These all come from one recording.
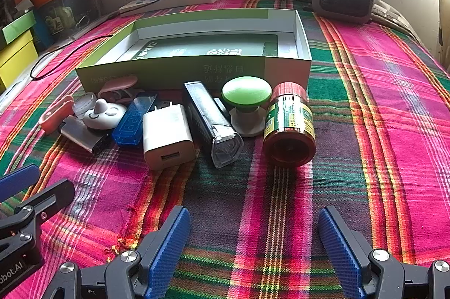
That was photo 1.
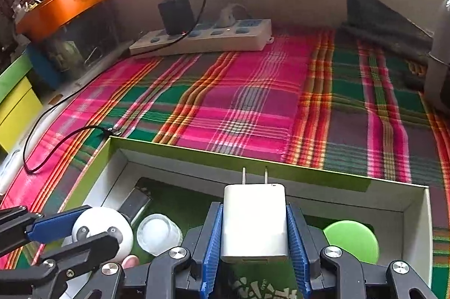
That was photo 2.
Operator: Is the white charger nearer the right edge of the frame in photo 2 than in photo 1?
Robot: Yes.
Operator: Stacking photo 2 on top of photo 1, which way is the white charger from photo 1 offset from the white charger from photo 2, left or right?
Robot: Left.
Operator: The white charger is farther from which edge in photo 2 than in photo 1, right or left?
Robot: Left.
